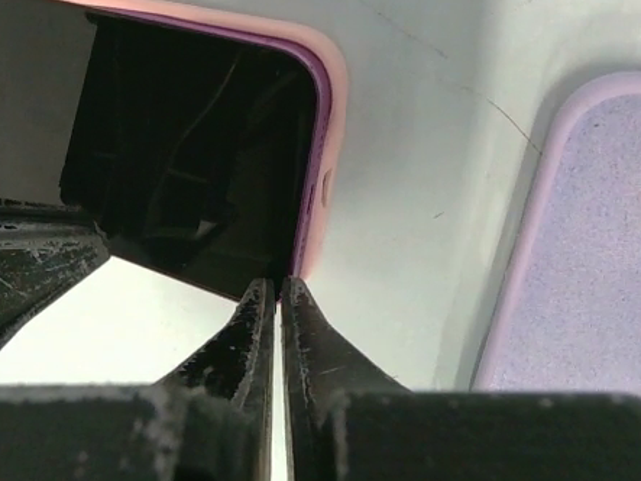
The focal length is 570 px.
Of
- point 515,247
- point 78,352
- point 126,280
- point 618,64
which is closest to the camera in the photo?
point 618,64

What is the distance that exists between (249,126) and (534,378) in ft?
0.326

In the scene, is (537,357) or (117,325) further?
(117,325)

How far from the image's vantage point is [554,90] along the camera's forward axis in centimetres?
12.5

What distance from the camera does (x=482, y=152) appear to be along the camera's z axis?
136mm

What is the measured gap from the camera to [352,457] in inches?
1.31

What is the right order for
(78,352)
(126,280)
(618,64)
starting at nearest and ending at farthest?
1. (618,64)
2. (126,280)
3. (78,352)

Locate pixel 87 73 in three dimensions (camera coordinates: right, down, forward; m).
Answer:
(-0.062, -0.044, 0.145)

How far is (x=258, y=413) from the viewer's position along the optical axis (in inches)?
2.81

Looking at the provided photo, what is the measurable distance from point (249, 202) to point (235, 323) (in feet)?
0.149

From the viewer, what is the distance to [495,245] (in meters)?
0.145

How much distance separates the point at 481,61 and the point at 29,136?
0.127 meters

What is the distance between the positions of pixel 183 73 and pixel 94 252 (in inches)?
2.15

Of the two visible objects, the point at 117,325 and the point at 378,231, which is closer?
the point at 378,231

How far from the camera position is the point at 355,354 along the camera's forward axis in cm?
9.4

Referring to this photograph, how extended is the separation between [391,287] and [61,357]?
13.8cm

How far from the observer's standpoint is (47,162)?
162 mm

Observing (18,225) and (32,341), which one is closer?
(18,225)

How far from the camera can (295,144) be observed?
0.135 metres

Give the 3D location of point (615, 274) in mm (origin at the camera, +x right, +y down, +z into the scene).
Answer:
(69, 8, 136)

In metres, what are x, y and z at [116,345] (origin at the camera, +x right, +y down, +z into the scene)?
(-0.075, 0.038, 0.204)

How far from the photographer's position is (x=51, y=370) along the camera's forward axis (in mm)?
222

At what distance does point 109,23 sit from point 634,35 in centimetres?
11.9
